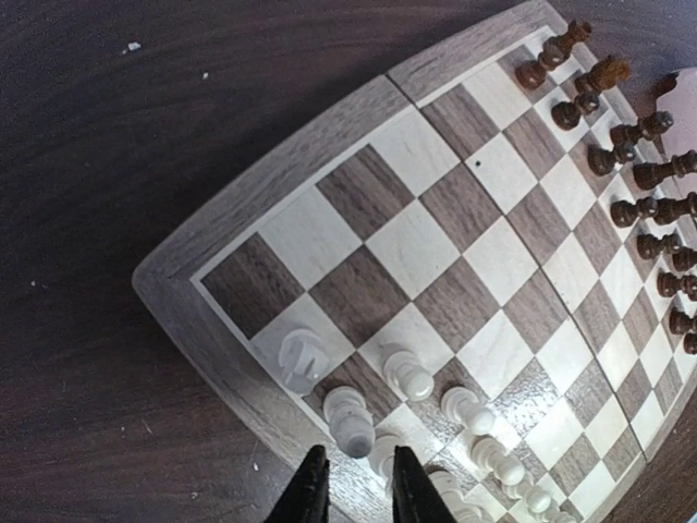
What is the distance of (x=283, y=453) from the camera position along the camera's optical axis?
0.452ft

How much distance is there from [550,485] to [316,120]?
21.8 centimetres

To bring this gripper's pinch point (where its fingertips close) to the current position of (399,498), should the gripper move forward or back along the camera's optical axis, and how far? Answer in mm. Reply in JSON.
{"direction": "back", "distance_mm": 17}

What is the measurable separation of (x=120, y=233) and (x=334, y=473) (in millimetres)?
150

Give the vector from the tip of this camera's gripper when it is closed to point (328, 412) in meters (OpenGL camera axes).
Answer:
(-0.013, -0.002, -0.043)

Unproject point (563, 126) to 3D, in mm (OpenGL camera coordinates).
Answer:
(109, 77, -164)

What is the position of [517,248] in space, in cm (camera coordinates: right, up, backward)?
(7.3, 1.1, -15.7)

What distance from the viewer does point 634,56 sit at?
218mm

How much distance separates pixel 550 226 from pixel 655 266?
9.2cm

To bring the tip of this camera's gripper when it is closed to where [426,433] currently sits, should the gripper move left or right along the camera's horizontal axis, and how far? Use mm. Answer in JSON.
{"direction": "right", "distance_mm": 29}

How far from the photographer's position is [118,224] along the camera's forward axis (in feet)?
0.50

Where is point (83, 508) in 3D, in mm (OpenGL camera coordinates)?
(-159, -136, -140)

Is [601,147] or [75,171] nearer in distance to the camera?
[75,171]

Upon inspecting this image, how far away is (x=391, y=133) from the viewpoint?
5.89 inches

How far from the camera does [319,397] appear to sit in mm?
142

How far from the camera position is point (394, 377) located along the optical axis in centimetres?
13.5

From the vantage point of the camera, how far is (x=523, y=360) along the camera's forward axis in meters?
0.16

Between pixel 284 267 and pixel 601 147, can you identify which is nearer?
pixel 284 267

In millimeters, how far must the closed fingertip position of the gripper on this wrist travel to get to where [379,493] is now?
69

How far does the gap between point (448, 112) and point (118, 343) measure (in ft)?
0.63

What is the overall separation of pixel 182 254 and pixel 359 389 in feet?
0.29

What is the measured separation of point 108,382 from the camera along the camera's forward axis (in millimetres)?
149

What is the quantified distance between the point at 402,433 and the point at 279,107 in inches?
6.43

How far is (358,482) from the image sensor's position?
5.62 inches
